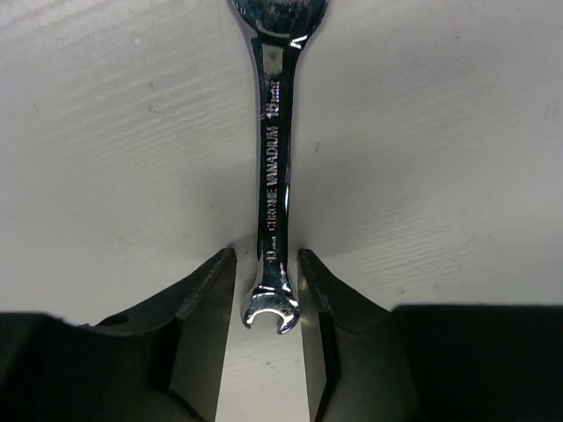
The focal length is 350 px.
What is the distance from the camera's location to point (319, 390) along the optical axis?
81 mm

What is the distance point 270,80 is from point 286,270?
0.255 ft

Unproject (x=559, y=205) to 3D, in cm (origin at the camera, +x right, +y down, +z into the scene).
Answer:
(11.8, -0.5, 14.3)

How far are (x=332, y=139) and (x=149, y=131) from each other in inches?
2.60

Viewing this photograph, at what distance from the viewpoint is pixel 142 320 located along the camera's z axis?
7.0 cm

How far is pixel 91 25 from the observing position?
10.5 cm

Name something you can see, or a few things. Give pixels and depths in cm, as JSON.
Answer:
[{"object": "silver wrench", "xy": [274, 175], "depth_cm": 13.0}]

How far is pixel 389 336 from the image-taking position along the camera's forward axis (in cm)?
4.0

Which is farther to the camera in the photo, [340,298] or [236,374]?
[236,374]

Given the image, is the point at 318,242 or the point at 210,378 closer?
the point at 210,378

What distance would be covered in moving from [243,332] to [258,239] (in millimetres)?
56

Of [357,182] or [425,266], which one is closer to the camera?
[357,182]

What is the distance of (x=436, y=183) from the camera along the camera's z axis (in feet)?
0.446

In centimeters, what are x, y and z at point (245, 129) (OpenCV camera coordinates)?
(-1.1, -3.1, 12.3)

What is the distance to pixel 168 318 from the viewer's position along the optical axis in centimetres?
7.3

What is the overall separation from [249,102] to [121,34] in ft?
0.146

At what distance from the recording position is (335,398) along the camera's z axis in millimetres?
70

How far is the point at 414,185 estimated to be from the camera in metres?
0.136
